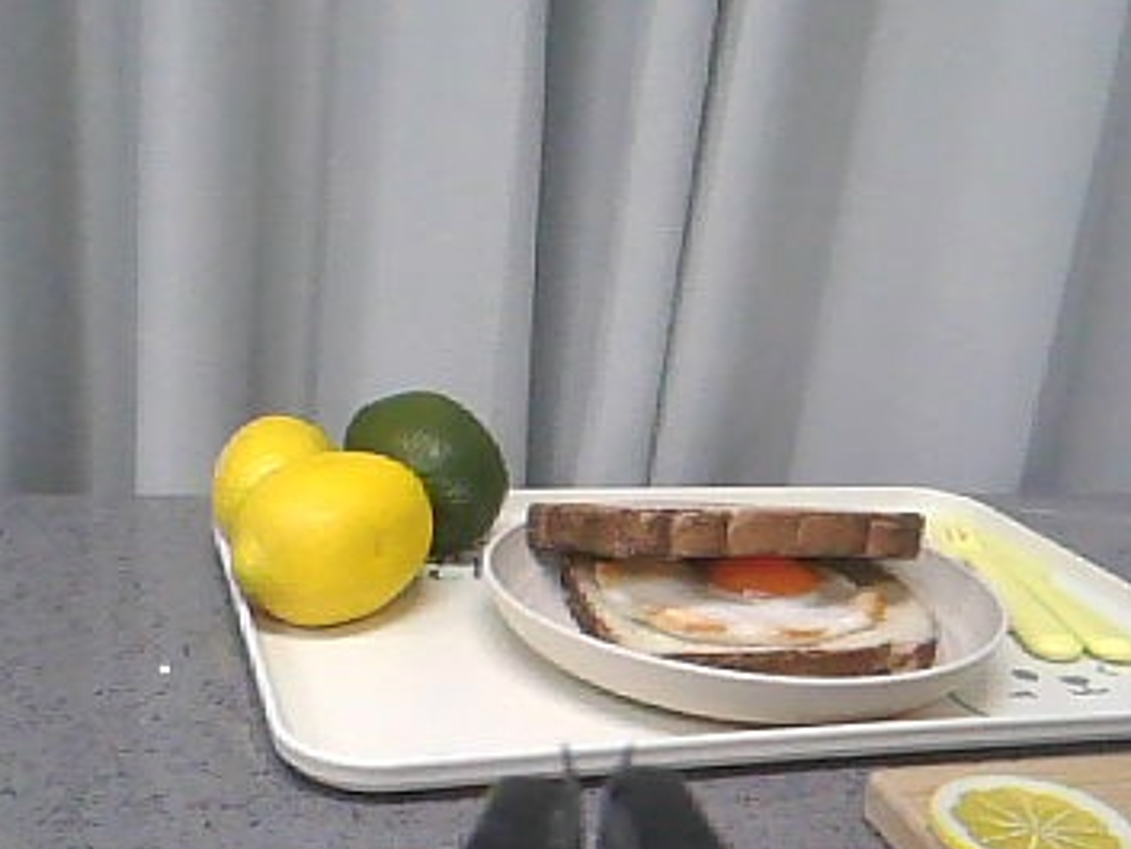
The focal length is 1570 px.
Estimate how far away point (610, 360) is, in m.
0.78
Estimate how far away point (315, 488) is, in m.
0.57
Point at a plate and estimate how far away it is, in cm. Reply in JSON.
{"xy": [520, 610], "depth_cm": 55.2}
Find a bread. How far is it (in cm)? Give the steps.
Pixel: (562, 530)
Opposite edges: (527, 530), (921, 530)
Span in pixels = 921 − 527 = 394 px
Physical span ≈ 15.2 cm
Depth = focal length × physical span / span in pixels = 1570 × 15.2 / 394 = 60.6 cm
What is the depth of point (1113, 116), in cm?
82.4
